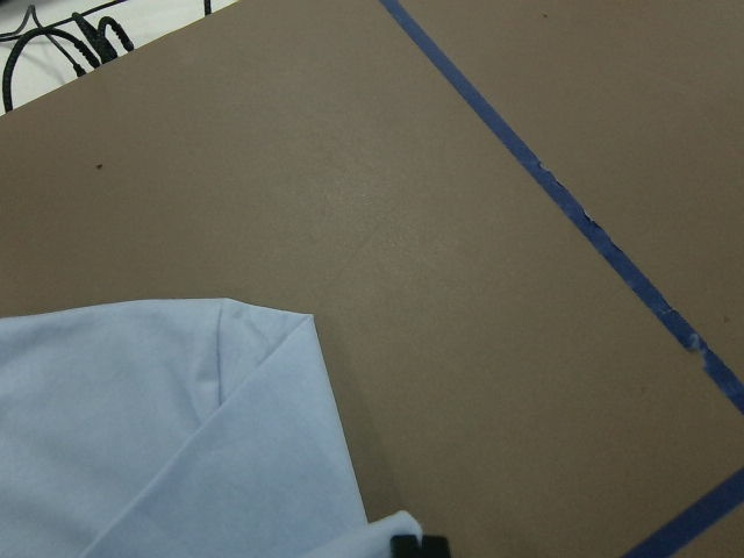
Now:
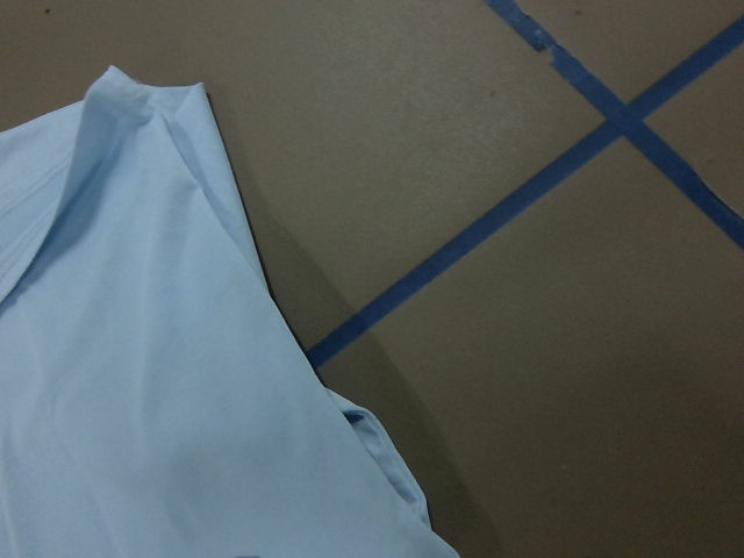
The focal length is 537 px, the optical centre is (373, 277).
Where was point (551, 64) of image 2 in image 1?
[704, 369]
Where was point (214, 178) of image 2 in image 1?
[323, 435]
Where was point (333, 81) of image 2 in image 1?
[462, 336]
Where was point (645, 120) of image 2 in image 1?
out of view
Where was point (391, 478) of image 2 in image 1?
out of view
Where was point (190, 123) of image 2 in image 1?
[291, 356]
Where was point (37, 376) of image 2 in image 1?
out of view
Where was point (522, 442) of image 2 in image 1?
out of view
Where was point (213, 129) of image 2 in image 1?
[321, 369]
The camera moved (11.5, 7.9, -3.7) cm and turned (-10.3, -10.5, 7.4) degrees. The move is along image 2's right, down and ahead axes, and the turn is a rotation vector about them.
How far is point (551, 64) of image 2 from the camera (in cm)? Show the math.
Same point in image 1: (704, 369)
Lens distortion: small
With the camera's turn undone = (704, 369) rotated by (10.3, 10.5, -7.4) degrees = (860, 222)
Shift in x = 860 - 551 = 309 px
Pixels from centre = 860 - 373 = 487 px
Depth = (focal length * move right - pixels from centre * move ahead) / shift = (537 * 11.5 - 487 * (-3.7)) / 309 = (6175.5 - (-1801.9)) / 309 = 7977.4 / 309 = 25.8 cm
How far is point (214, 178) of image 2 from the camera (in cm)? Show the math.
Same point in image 1: (323, 435)
Lens distortion: small
With the camera's turn undone = (323, 435) rotated by (10.3, 10.5, -7.4) degrees = (436, 333)
Shift in x = 436 - 214 = 222 px
Pixels from centre = 436 - 373 = 63 px
Depth = (focal length * move right - pixels from centre * move ahead) / shift = (537 * 11.5 - 63 * (-3.7)) / 222 = (6175.5 - (-233.1)) / 222 = 6408.6 / 222 = 28.9 cm
